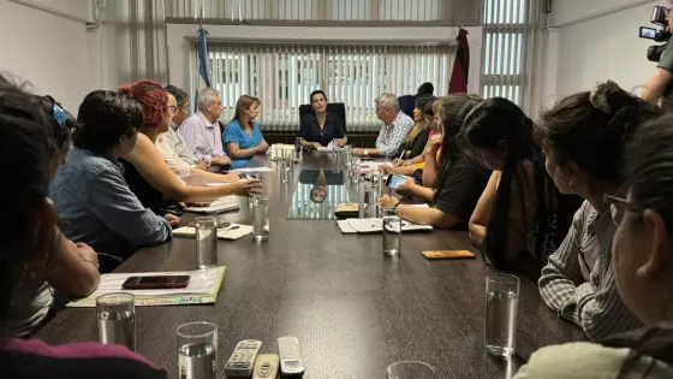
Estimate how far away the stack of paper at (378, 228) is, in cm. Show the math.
Edge pixels: (339, 228), (431, 226)
Actual span ≈ 34.7 cm
Apparent span = √((431 − 339)² + (228 − 226)²) = 92 px
Focal length ≈ 600 px
Depth = focal length × actual span / apparent span = 600 × 34.7 / 92 = 226.3 cm
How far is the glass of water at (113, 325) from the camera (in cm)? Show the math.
Edge pixels: (115, 292), (115, 344)
Actual span ≈ 9.9 cm
Apparent span = 344 − 292 = 52 px
Depth = focal length × actual span / apparent span = 600 × 9.9 / 52 = 114.2 cm
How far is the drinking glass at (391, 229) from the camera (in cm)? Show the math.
Edge pixels: (391, 209), (391, 256)
Actual span ≈ 14.8 cm
Apparent span = 256 − 209 = 47 px
Depth = focal length × actual span / apparent span = 600 × 14.8 / 47 = 188.9 cm
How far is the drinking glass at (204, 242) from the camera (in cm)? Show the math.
Edge pixels: (205, 216), (207, 268)
Actual span ≈ 15.1 cm
Apparent span = √((207 − 205)² + (268 − 216)²) = 52 px
Depth = focal length × actual span / apparent span = 600 × 15.1 / 52 = 174.2 cm
